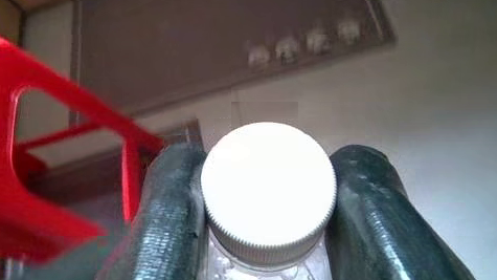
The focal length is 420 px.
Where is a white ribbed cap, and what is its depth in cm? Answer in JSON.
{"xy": [267, 175], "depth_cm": 8.3}
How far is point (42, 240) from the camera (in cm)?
55.5
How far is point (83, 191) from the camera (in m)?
0.888
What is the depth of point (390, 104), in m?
0.832
